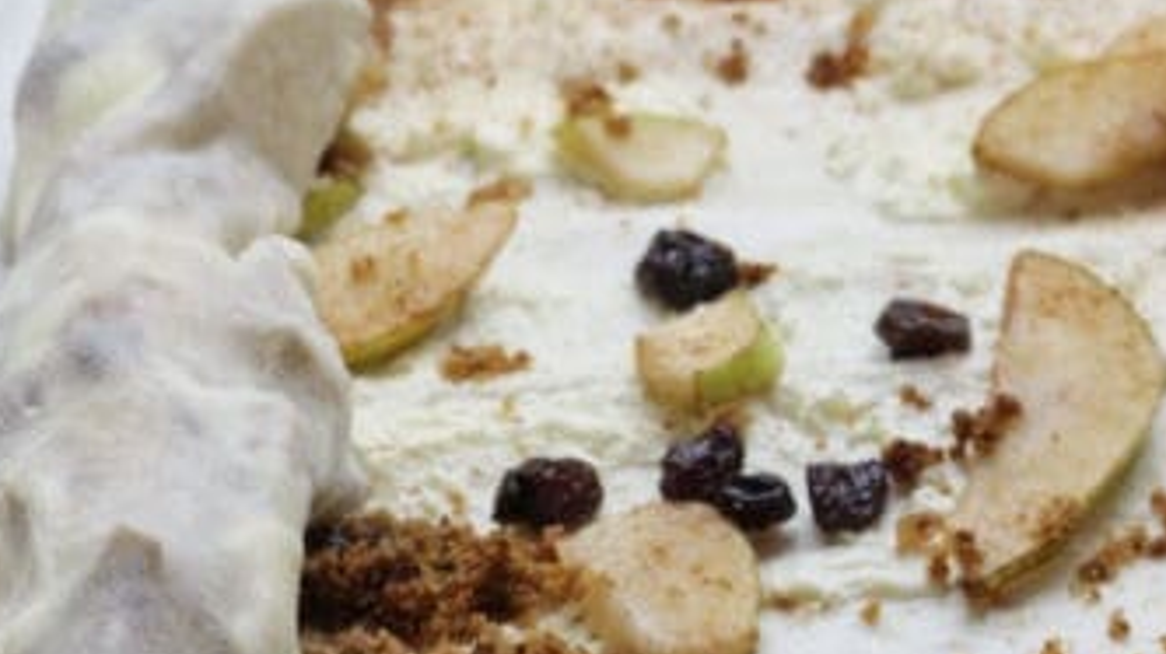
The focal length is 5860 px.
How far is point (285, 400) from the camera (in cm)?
84.1
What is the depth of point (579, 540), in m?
0.848
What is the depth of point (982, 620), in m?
0.833
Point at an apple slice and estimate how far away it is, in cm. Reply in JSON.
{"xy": [1055, 421], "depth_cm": 85.1}
